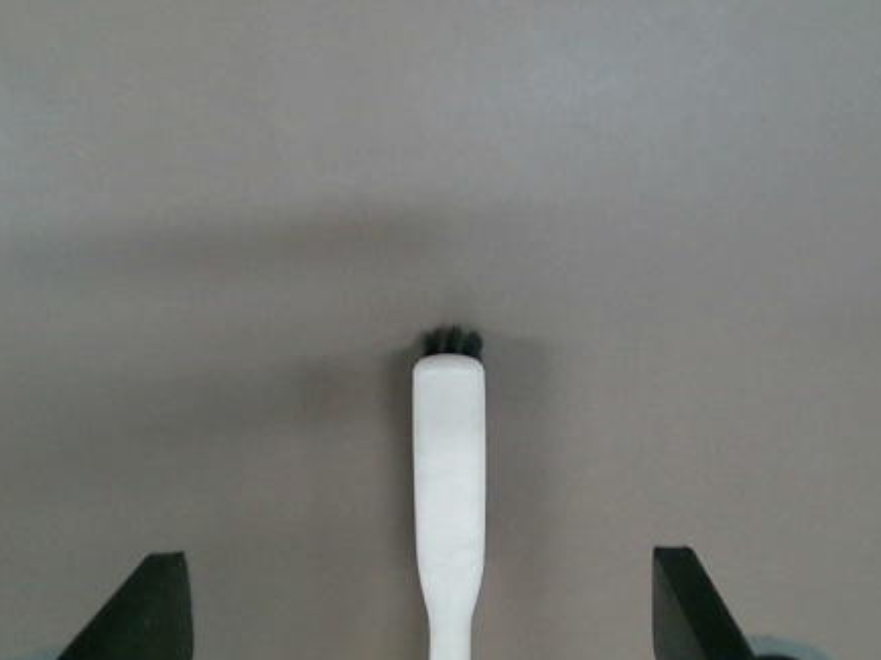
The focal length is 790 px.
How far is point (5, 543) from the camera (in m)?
0.48
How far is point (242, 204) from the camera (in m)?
0.45
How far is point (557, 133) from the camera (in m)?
0.44
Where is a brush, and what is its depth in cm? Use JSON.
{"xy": [449, 374], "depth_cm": 40.8}
